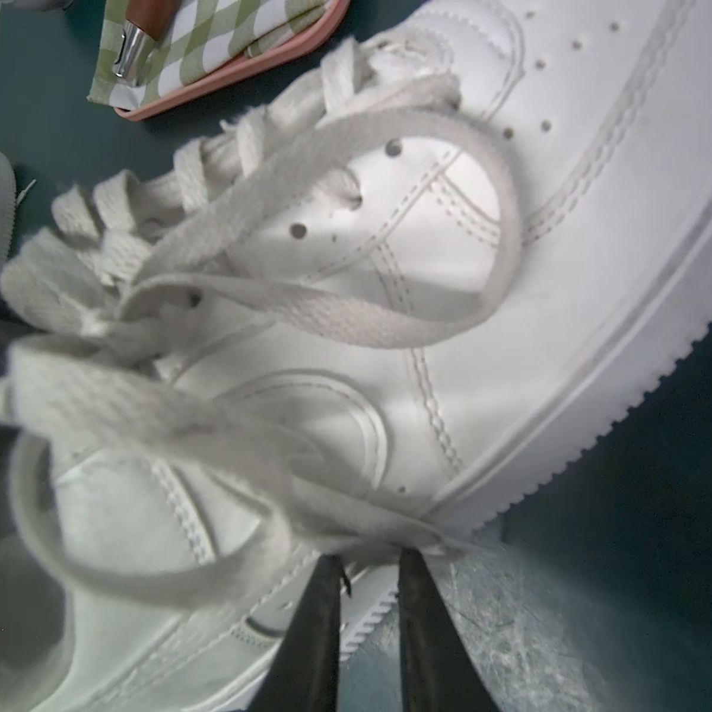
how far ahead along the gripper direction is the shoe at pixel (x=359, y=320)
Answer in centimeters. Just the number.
1.6
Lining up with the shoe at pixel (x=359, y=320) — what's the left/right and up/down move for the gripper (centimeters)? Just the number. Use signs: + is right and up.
[+0.0, +5.5]
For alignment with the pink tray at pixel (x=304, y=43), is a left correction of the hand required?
Yes.
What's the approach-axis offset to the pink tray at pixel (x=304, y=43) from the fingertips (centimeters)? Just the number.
20.2
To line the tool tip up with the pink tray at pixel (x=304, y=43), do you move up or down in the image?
up
